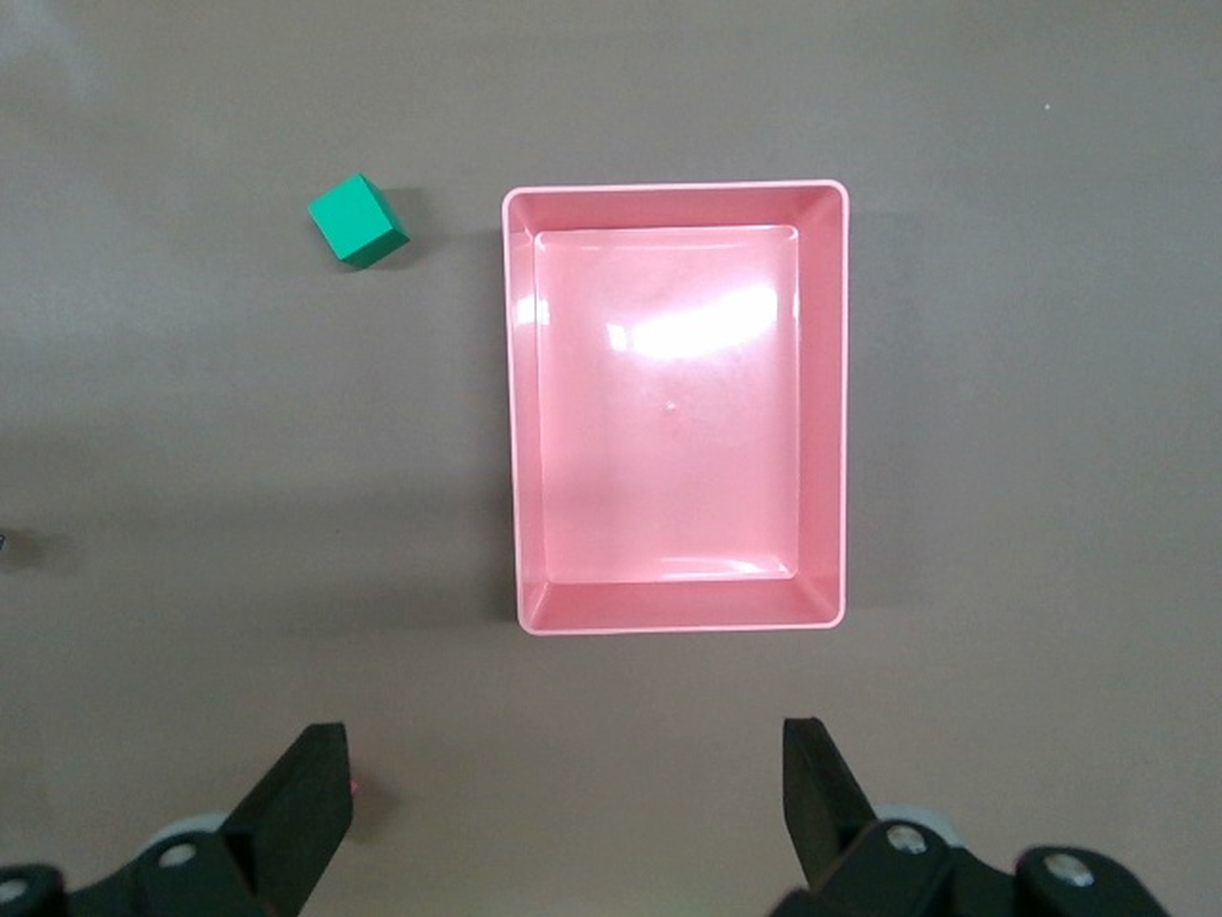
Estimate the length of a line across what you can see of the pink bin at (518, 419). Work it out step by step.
Actual size ≈ 32.6 cm
Edges: (674, 186), (685, 631)
Size in pixels = √((685 - 674)² + (631 - 186)²) = 445 px
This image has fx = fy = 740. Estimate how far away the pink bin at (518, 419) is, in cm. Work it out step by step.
Distance = focal length × actual size / size in pixels = 740 × 32.6 / 445 = 54.2 cm
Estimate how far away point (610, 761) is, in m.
0.662
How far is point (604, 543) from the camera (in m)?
0.639
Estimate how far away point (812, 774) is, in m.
0.125
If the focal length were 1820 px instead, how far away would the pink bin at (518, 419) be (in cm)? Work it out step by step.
Distance = focal length × actual size / size in pixels = 1820 × 32.6 / 445 = 133.3 cm
